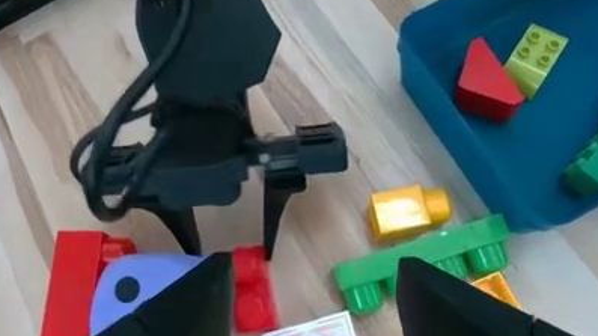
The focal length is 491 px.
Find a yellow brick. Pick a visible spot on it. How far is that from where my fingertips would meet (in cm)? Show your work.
Where the fingertips would meet: pixel (317, 274), depth ≈ 10.9 cm
Yellow brick: pixel (406, 210), depth ≈ 35.9 cm
Ahead = object depth - fingertip depth = 35.9 - 10.9 = 25.0 cm
Right of the fingertips ≈ 9.0 cm
Down from the fingertips ≈ -0.4 cm
Total distance = √(ahead² + right² + down²) = √(25.0² + 9.0² + (-0.4)²) = 26.6 cm
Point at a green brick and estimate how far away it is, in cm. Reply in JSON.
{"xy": [428, 244], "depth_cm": 35.1}
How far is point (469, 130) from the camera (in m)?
0.337
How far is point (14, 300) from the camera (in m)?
0.405
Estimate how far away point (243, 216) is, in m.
0.405
